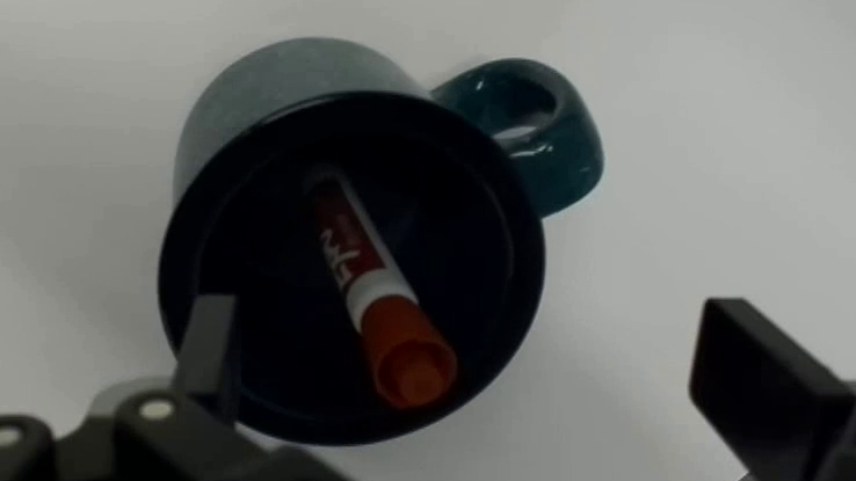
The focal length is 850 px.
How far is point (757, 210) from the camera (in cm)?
33.1
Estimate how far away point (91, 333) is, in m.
0.318
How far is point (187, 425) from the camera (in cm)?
11.2
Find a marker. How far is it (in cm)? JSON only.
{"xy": [413, 358], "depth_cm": 18.8}
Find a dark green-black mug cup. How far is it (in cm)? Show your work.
Location: (469, 158)
Edge pixels: (169, 224), (543, 264)
Size in the image = sqrt((543 - 169)^2 + (264 - 224)^2) = 376 px
Real size: about 9.9 cm
Distance from the camera = focal length * real size / size in the image = 850 * 9.9 / 376 = 22.4 cm
